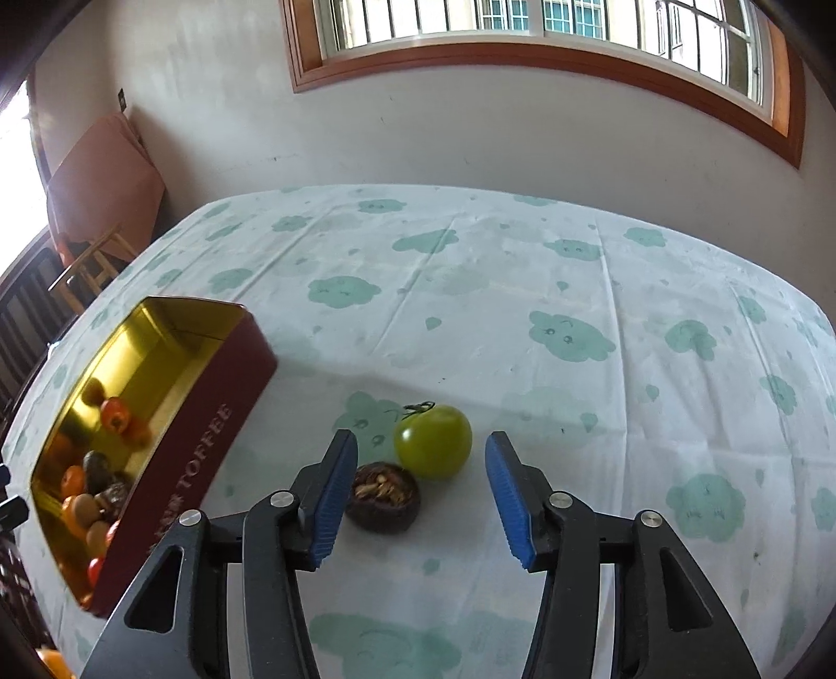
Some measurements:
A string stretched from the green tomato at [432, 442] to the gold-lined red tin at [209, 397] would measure 125 millimetres.
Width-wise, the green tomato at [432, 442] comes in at 36 millimetres.
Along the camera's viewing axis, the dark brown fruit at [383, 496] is 129 millimetres out.
